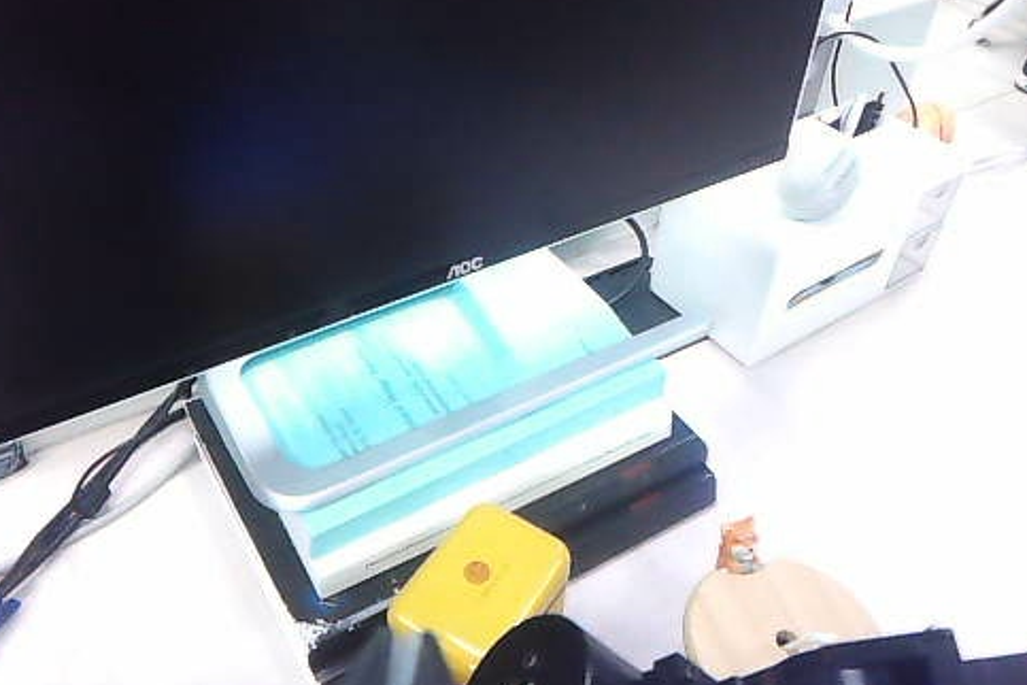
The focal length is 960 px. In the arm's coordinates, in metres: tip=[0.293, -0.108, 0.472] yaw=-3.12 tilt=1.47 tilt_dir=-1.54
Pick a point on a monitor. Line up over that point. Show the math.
Monitor: at (311, 45)
Going straight down, the gripper lands: below the image
Offset right in the image ≈ -0.080 m
Offset up in the image ≈ 0.347 m
Image right, in the arm's axes = (cos(yaw), sin(yaw)) = (cos(-3.12), sin(-3.12)) = (-1.000, -0.022)
Image up, in the arm's axes = (-sin(yaw), cos(yaw)) = (0.022, -1.000)
Move = offset right × image right + offset up × image up = -0.080 × (-1.000, -0.022) + 0.347 × (0.022, -1.000) = (0.088, -0.345) m
New position = tip + move = (0.293, -0.108) + (0.088, -0.345) = (0.381, -0.453) m
Distance to move = √(0.088² + (-0.345)²) = 0.356 m
Lined up already (within 0.02 m)? 0.356 ≥ 0.02, so no
